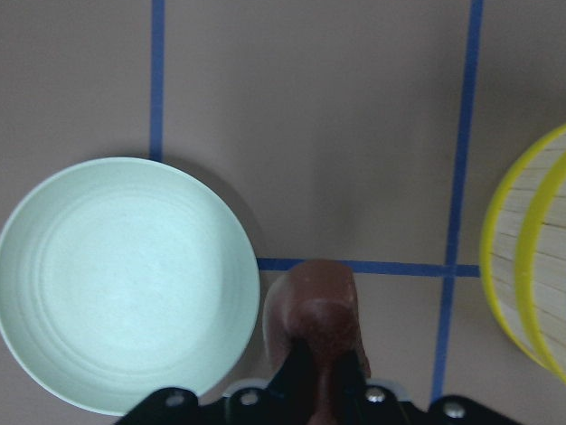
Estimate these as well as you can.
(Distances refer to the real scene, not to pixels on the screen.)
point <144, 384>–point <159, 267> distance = 9.6 centimetres
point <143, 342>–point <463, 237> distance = 27.4 centimetres
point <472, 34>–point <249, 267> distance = 24.9 centimetres
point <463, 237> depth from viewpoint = 33.9 centimetres
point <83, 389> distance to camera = 33.2 centimetres
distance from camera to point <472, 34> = 32.2 centimetres
